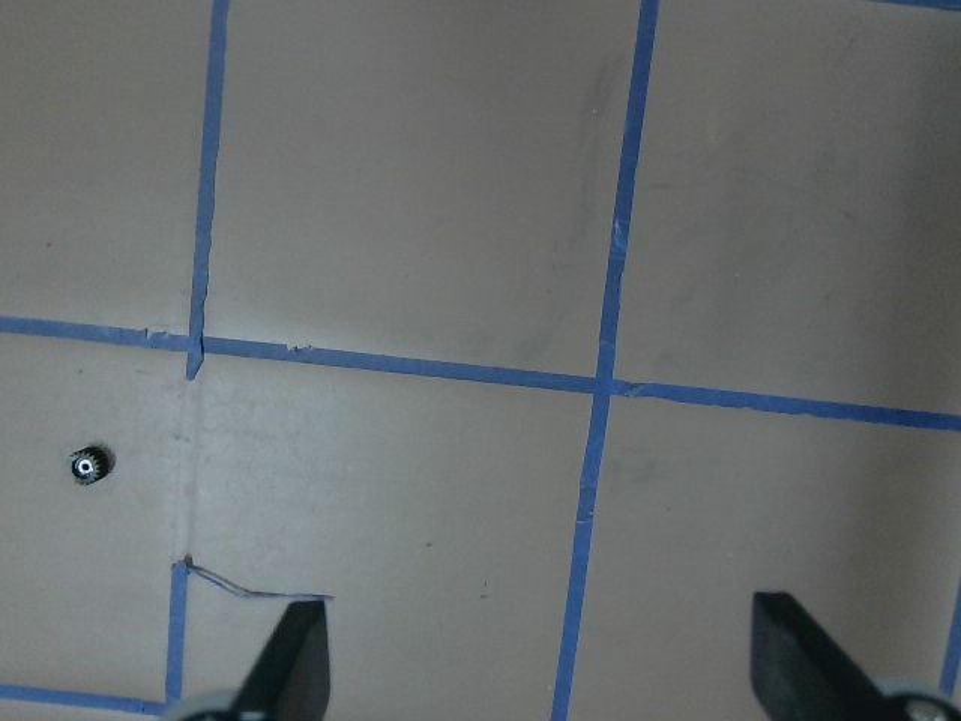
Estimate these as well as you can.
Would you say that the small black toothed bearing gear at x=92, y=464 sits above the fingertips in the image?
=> Yes.
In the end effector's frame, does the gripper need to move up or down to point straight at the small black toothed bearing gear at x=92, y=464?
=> Down.
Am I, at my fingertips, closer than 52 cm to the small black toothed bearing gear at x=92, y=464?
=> Yes.
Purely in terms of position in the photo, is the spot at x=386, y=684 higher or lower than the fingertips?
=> Lower.
